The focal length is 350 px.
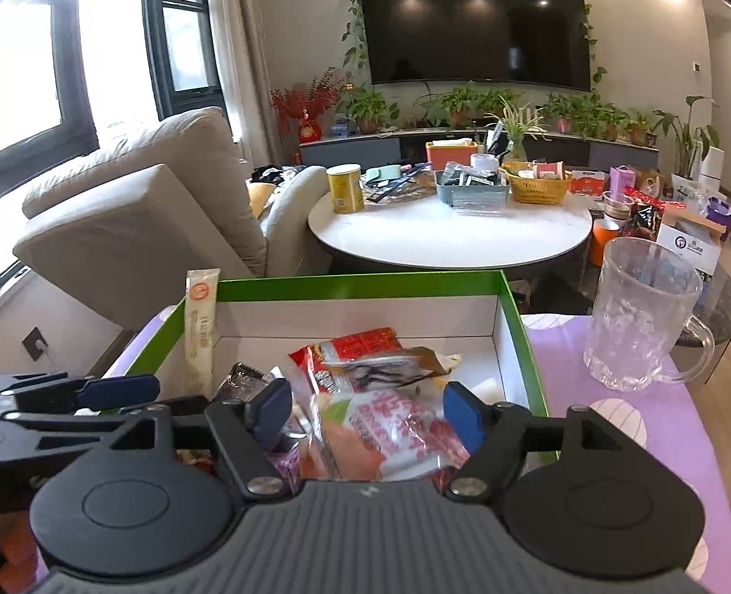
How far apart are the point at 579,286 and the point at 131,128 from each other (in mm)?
1954

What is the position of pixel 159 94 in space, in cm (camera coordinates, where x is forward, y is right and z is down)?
(137.3, -109.9, -108.7)

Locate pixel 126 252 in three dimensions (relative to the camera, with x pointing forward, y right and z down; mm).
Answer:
(493, -415, -79)

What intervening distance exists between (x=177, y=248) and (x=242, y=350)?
287 mm

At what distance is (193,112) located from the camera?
471 mm

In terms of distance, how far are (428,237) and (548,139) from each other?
6.190 feet

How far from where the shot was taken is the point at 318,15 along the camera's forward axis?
178.3 cm

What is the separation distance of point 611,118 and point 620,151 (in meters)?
0.244

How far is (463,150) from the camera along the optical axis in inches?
40.47

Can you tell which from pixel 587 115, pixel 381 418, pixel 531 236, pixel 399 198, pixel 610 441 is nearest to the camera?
pixel 610 441

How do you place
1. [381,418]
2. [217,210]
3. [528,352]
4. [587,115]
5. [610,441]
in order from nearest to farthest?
[610,441] < [381,418] < [528,352] < [217,210] < [587,115]

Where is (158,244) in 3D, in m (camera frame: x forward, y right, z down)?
(0.479, -0.331, -0.085)

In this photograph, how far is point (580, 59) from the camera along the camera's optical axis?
64.18 inches

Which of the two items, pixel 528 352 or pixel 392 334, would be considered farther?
pixel 392 334

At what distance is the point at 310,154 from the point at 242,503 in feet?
7.877

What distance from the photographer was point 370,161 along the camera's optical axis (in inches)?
85.78

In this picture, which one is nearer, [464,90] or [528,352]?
[528,352]

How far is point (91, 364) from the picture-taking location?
3.196ft

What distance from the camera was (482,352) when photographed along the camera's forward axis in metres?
0.279

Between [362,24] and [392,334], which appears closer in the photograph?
[392,334]

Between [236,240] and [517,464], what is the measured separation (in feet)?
2.129

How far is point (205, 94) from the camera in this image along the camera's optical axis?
5.644 feet

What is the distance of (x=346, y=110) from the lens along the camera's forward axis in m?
2.106
